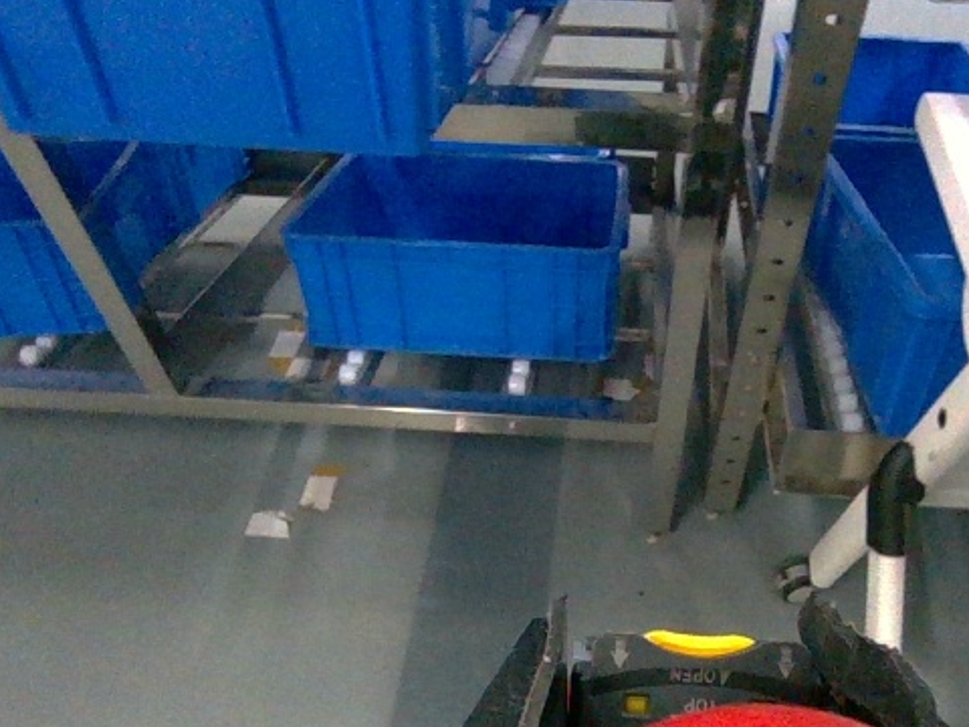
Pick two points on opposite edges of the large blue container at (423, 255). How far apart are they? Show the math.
Actual size ≈ 41.1 cm
Edges: (289, 252), (618, 260)
Apparent size = √((618 - 289)² + (260 - 252)²) = 329 px
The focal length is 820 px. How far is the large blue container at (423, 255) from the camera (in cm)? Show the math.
Depth = focal length × actual size / apparent size = 820 × 41.1 / 329 = 102.4 cm
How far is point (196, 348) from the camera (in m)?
1.093
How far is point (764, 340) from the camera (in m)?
0.956
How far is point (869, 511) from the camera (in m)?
0.806
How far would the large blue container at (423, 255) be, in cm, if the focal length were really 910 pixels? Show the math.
Depth = focal length × actual size / apparent size = 910 × 41.1 / 329 = 113.7 cm
